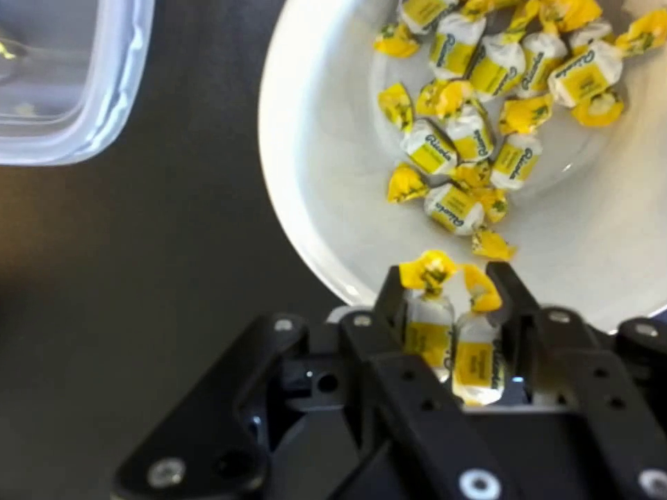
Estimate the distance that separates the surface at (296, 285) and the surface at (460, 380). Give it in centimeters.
15.4 centimeters
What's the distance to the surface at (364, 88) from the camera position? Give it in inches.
8.1 inches
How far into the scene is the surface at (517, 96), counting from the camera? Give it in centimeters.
19.6 centimeters
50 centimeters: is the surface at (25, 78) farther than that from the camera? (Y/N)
N
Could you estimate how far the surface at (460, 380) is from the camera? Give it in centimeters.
14.0 centimeters
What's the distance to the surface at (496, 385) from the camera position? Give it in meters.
0.136 meters
